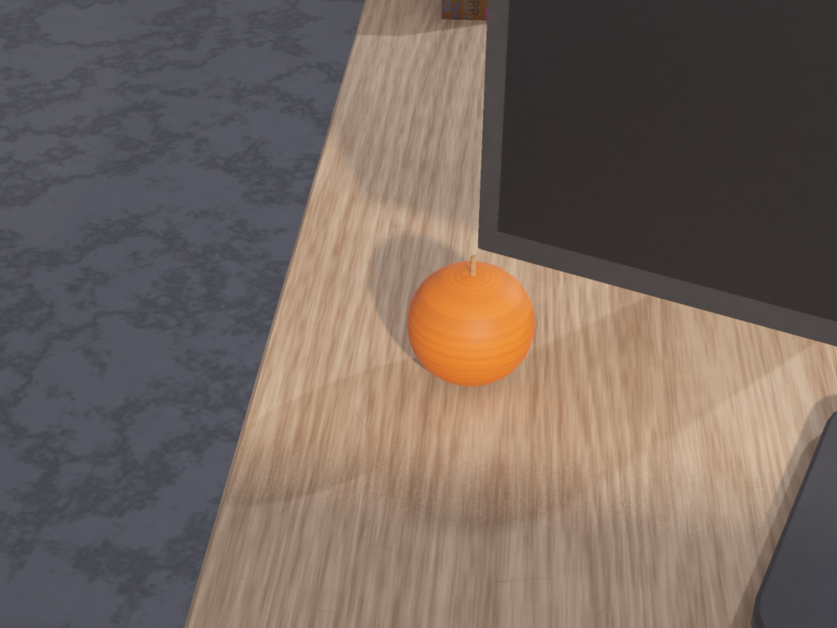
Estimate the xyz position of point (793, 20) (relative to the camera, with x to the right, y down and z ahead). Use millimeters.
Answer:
(126, -99, 473)

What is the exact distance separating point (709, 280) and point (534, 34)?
0.12m

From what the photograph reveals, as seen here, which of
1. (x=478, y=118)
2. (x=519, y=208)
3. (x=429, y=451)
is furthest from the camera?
(x=478, y=118)

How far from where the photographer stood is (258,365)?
1.92 m

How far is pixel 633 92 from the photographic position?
1.689 feet

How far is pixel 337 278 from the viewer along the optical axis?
2.408 ft

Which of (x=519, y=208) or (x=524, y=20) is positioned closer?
(x=524, y=20)

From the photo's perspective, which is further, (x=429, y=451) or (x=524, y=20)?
(x=429, y=451)

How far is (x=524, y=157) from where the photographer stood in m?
0.55

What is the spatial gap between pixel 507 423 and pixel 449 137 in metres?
0.27

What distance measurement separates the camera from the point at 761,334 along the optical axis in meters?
0.70

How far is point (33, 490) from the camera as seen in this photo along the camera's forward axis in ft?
5.62

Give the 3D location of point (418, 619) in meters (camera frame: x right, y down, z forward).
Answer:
(0.000, 0.118, 0.543)

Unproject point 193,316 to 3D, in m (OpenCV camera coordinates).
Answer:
(-0.323, 0.004, 2.012)

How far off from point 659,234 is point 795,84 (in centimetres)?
8.4

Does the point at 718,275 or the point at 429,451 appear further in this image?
the point at 429,451

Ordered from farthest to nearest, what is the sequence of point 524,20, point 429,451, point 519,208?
point 429,451
point 519,208
point 524,20

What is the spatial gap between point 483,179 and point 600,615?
0.585ft

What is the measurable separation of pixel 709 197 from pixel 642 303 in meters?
0.20

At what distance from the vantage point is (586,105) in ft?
1.73

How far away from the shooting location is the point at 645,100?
51.4 cm

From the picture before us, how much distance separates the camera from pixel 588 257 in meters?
0.56

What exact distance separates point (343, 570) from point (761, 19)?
26.5 cm
